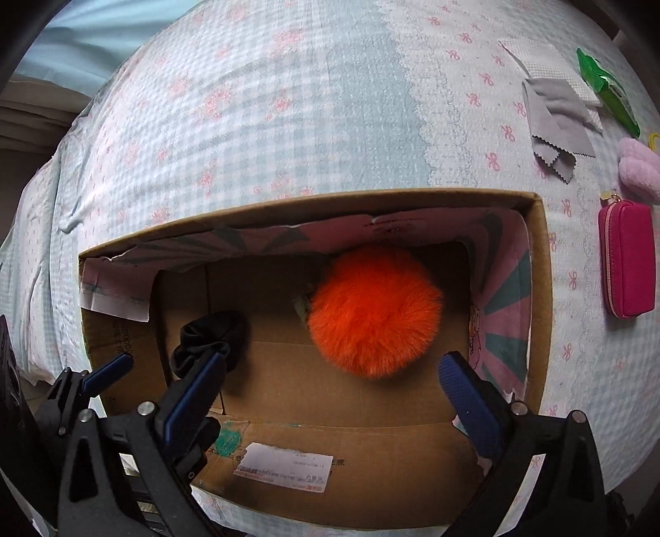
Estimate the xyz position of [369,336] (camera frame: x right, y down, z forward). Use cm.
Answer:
(1.8, 2.6, 11.7)

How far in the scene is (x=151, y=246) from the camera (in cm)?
12.9

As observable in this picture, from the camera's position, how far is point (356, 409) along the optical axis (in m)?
0.19

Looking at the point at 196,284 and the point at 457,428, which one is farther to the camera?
the point at 196,284

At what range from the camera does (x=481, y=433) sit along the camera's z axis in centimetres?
6.4

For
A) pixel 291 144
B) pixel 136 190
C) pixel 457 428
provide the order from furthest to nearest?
pixel 136 190, pixel 291 144, pixel 457 428

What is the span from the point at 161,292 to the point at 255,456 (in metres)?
0.19

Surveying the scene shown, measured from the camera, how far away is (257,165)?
200mm

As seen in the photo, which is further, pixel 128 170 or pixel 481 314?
pixel 128 170

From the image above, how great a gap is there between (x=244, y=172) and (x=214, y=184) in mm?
36

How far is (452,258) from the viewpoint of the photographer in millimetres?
160

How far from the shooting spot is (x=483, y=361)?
0.414 feet

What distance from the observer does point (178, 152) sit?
22.3 cm

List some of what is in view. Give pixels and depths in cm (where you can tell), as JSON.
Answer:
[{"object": "grey cloth", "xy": [557, 112]}, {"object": "black scrunchie", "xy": [215, 338], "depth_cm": 18.4}, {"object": "open cardboard box", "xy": [536, 289], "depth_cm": 7.3}, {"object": "pink zip pouch", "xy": [627, 255]}, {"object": "green packet", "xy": [609, 91]}]

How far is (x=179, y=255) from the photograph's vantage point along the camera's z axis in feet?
0.52

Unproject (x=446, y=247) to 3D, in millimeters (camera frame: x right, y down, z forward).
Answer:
(80, -24, 160)

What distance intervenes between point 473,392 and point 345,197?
0.09 metres

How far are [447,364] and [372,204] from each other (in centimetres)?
7.7
